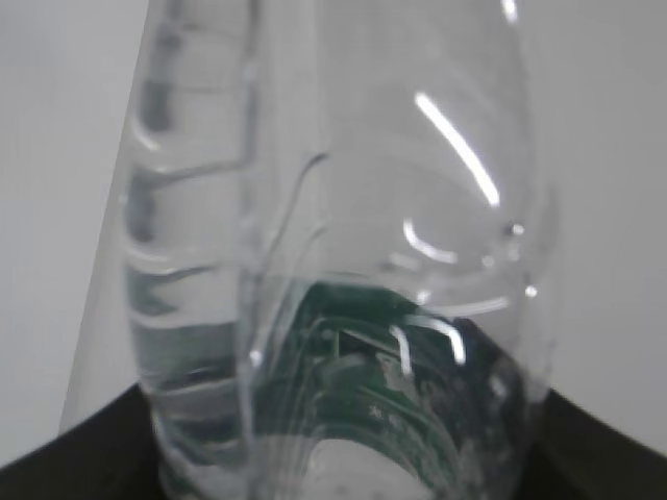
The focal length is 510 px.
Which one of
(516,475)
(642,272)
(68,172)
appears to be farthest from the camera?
(68,172)

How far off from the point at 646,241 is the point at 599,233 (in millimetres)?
29

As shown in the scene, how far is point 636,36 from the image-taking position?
32.8 cm

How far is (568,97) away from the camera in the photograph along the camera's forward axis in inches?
13.18

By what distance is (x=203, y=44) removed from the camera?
351 mm

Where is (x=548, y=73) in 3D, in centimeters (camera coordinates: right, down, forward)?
(13.8, -10.3, 33.5)

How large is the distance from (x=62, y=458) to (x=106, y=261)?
42.7 cm

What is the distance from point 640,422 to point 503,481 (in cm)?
31.0

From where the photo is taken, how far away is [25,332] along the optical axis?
0.371 m

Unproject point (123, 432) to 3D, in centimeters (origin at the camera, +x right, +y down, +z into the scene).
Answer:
(-3.1, 2.9, 7.4)

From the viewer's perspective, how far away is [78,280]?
0.440 meters

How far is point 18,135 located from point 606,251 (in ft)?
1.303

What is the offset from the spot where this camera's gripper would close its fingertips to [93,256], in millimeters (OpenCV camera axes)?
(-216, -3, 339)

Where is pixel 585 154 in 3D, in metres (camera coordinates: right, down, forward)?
(0.161, -0.049, 0.333)

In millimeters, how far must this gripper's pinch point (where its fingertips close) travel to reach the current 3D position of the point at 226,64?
279

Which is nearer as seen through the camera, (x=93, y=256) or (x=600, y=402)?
(x=600, y=402)

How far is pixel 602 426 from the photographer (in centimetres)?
7.6

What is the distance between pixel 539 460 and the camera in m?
0.067

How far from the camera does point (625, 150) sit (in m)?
0.331

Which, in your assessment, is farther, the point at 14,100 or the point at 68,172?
the point at 68,172

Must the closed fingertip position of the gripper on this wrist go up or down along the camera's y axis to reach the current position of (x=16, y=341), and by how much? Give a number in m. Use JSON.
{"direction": "down", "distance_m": 0.052}

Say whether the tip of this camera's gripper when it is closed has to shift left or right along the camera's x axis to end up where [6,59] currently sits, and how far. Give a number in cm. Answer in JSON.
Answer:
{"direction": "left", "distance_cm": 21.1}

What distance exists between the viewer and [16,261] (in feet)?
1.171

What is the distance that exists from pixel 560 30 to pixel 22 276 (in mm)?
402

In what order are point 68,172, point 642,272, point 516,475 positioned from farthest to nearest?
point 68,172 > point 642,272 > point 516,475

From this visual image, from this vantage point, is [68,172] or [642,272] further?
[68,172]

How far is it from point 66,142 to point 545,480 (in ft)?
1.405
